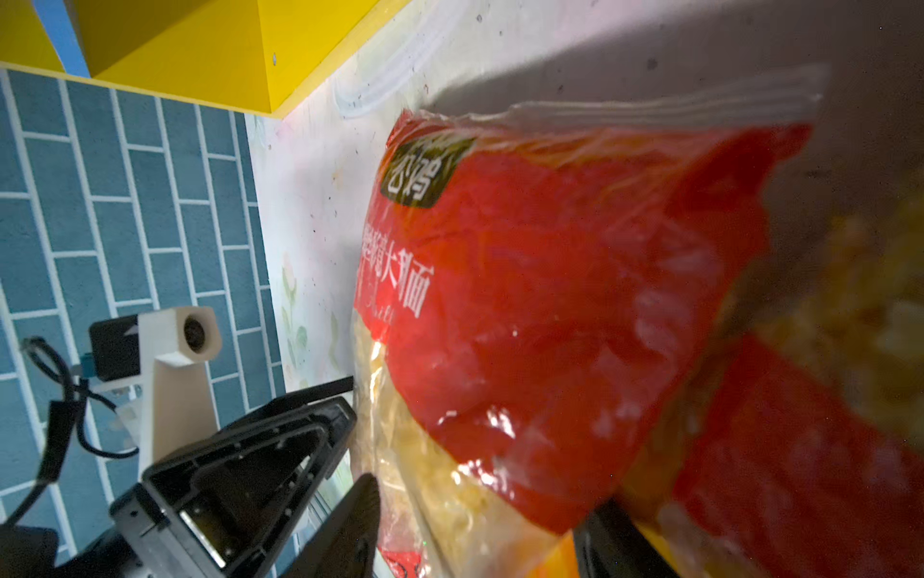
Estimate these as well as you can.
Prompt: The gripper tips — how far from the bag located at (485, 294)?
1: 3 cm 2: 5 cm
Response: 2

